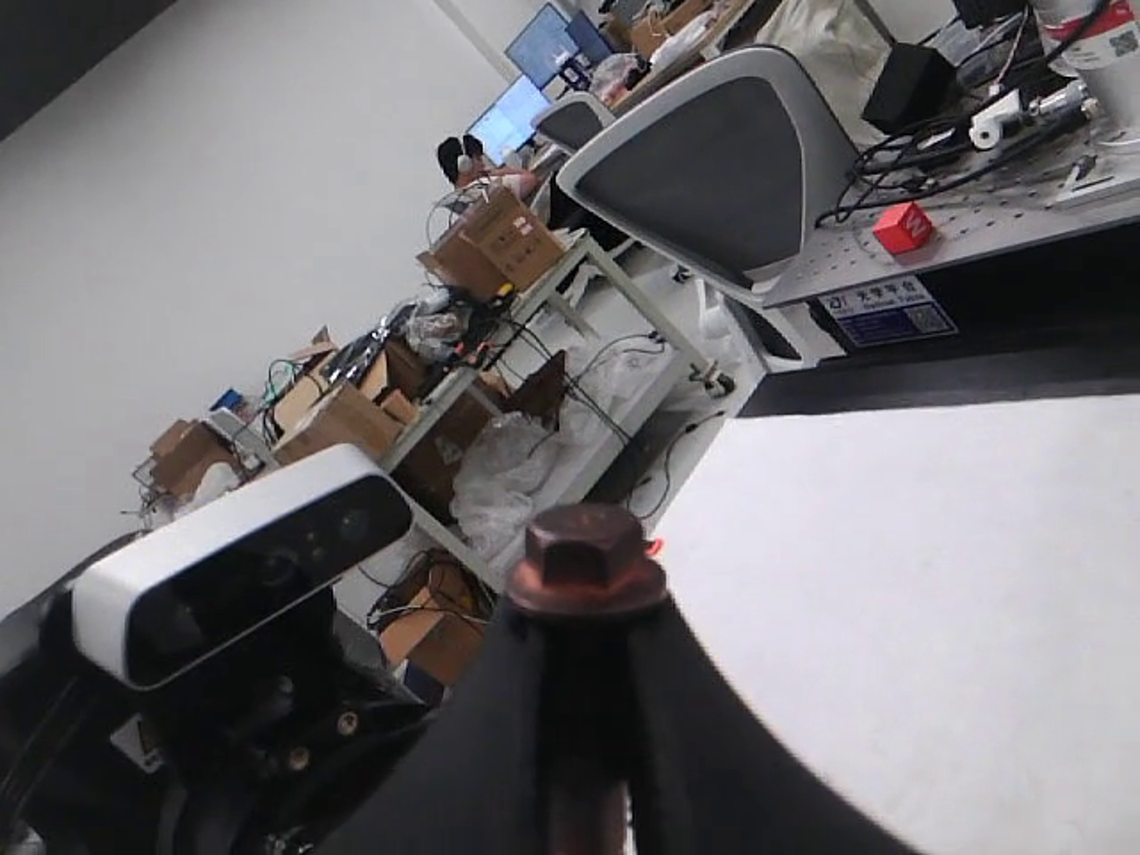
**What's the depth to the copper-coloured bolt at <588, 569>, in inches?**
Around 4.0 in.

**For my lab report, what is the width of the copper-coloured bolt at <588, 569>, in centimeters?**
Around 1.6 cm.

